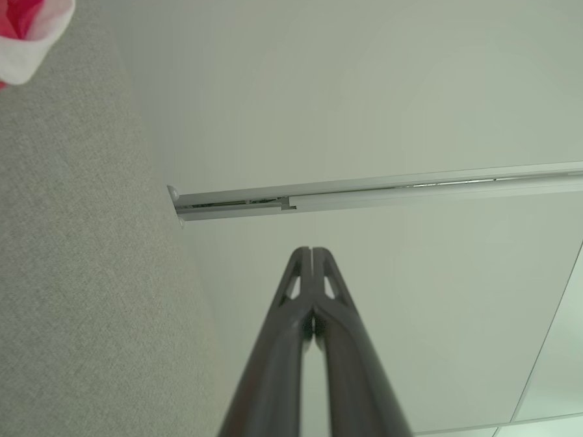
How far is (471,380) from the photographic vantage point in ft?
3.431

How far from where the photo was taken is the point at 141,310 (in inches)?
11.69

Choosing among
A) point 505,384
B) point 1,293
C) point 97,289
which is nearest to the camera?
point 1,293

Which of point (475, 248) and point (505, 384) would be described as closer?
point (475, 248)

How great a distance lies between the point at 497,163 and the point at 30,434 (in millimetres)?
862

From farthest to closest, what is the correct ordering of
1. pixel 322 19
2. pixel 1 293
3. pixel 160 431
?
pixel 322 19 > pixel 160 431 > pixel 1 293

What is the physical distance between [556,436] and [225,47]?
6.492 feet

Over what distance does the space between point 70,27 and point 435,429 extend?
156.5cm

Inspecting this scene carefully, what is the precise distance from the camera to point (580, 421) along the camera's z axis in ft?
3.970

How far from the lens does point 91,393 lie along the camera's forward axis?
8.46 inches

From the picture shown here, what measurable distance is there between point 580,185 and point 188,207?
95.1 cm

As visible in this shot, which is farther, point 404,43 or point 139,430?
point 404,43

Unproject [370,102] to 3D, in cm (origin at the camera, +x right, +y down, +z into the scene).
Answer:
(16.2, -23.9, 65.0)

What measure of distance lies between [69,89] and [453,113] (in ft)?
2.190

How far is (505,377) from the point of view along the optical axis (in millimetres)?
1046

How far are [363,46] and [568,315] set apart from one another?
1035 millimetres

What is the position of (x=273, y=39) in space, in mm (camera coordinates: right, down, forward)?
(-31, -331, 598)

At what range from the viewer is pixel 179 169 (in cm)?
71.6

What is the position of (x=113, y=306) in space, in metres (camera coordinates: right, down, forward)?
(-0.140, 0.070, 0.257)

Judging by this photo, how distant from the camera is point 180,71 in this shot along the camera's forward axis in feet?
2.047

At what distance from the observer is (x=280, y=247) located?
2.606ft

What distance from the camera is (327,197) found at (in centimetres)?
74.5

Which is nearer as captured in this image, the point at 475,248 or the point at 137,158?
the point at 137,158
